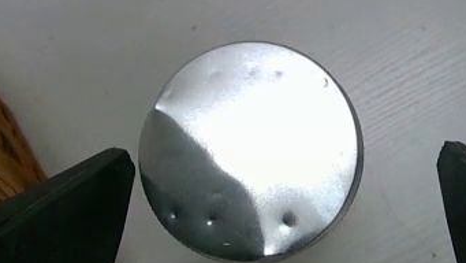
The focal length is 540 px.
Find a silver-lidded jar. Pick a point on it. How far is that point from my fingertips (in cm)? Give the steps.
Where the fingertips would meet: at (283, 158), depth ≈ 14.9 cm
Silver-lidded jar: at (252, 149), depth ≈ 13.6 cm
Ahead = object depth - fingertip depth = 13.6 - 14.9 = -1.3 cm
Right of the fingertips ≈ -0.8 cm
Down from the fingertips ≈ -0.4 cm
Straight-line distance = sqrt(ahead^2 + right^2 + down^2) = sqrt((-1.3)^2 + (-0.8)^2 + (-0.4)^2) = 1.6 cm
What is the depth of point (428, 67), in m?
0.290
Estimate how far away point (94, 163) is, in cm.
12.8
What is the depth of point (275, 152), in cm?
13.5
